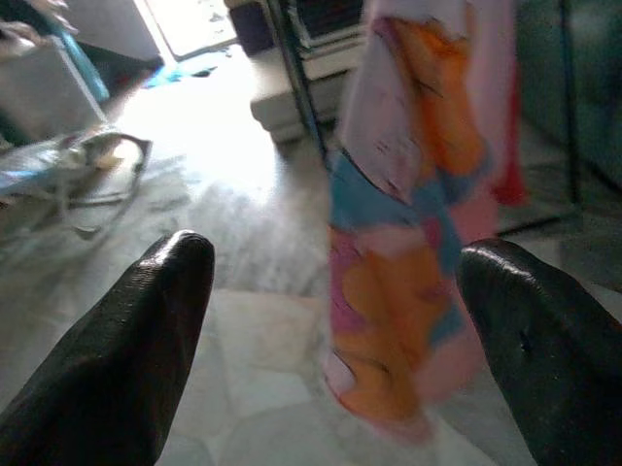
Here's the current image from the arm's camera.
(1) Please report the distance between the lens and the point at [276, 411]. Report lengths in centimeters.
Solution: It's roughly 82.8 centimeters from the lens.
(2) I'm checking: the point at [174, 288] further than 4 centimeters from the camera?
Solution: Yep
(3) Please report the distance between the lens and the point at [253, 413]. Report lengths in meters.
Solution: Estimated at 0.836 meters.
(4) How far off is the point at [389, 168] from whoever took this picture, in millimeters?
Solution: Somewhere near 263 millimeters.
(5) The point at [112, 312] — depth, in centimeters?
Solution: 6.3 centimeters.
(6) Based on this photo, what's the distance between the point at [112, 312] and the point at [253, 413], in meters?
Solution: 0.863 meters or so.
